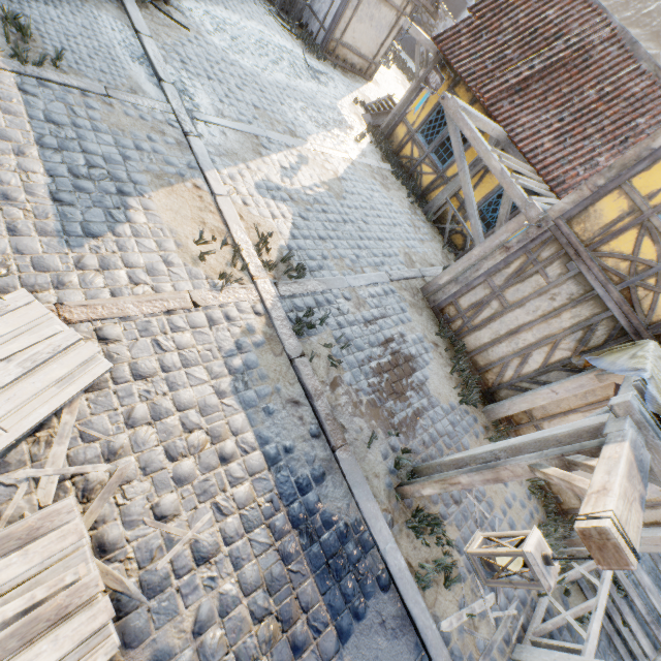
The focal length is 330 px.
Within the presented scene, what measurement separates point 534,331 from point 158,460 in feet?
22.1

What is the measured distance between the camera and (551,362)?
6.43 meters

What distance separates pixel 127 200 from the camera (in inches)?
186

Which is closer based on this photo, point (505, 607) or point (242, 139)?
point (505, 607)

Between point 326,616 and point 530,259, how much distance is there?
21.4 ft

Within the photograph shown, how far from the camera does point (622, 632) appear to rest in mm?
5910

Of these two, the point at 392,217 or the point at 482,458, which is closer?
the point at 482,458

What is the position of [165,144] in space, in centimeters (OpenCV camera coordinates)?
(-284, -321, 570)

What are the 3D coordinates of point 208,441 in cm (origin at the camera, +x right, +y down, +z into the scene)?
(-140, 127, 379)

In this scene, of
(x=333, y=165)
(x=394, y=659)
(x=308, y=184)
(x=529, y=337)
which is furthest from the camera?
(x=333, y=165)

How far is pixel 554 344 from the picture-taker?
6309mm

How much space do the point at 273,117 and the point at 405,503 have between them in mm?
8907

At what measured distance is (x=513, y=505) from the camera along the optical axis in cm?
624

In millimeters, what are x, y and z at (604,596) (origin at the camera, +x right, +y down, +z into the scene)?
(4119, 3995, 4965)

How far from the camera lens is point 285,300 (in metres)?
5.51

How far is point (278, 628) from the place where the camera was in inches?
131

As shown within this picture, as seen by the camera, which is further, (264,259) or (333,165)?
(333,165)

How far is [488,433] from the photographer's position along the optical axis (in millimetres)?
6887

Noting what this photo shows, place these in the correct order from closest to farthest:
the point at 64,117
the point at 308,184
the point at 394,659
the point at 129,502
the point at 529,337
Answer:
the point at 129,502 < the point at 394,659 < the point at 64,117 < the point at 529,337 < the point at 308,184

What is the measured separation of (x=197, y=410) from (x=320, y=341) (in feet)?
7.44

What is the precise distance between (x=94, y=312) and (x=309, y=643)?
4248mm

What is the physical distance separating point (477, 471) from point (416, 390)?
242cm

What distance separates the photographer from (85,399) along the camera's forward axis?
334 cm
